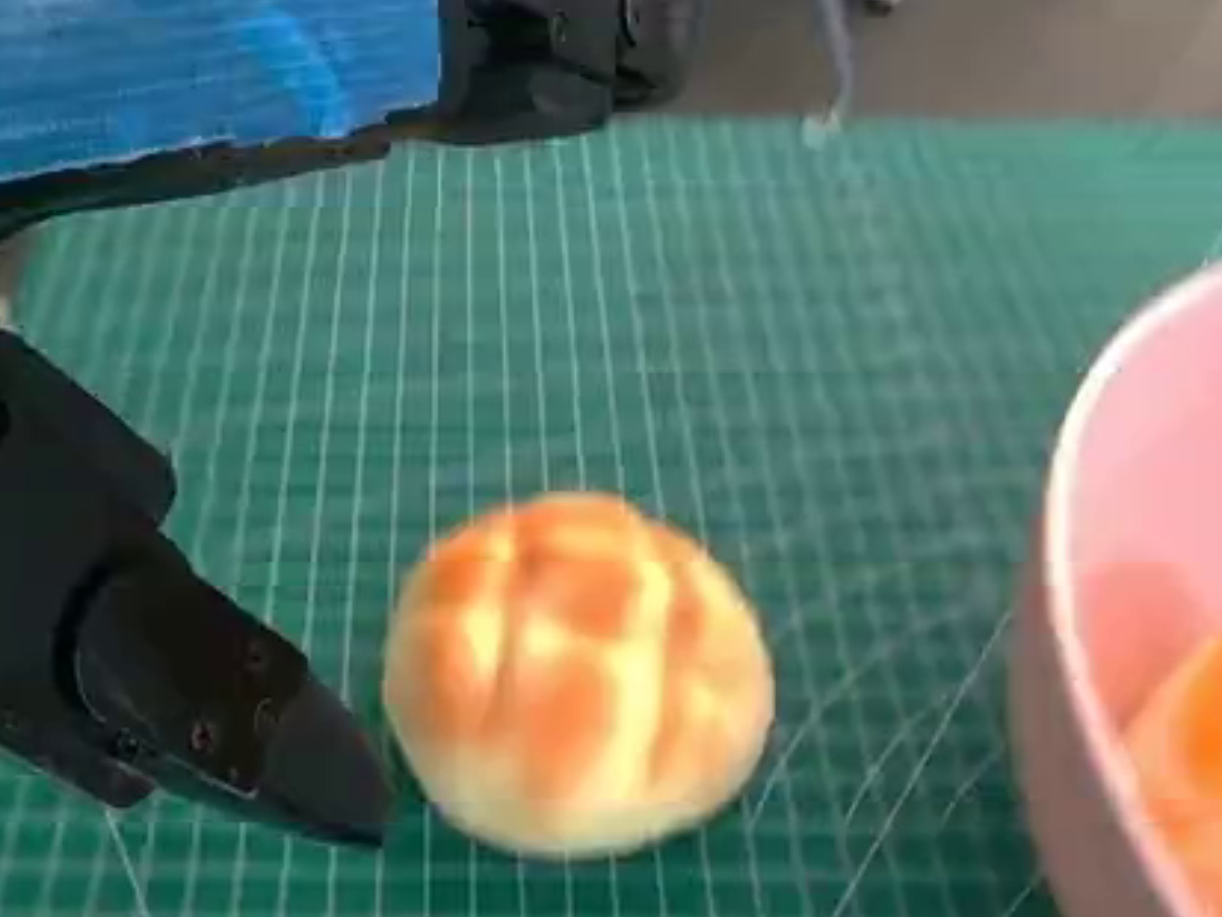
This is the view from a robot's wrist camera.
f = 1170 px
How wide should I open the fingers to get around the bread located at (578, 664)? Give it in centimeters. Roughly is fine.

roughly 8 cm

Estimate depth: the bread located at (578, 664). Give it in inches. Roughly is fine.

roughly 9 in

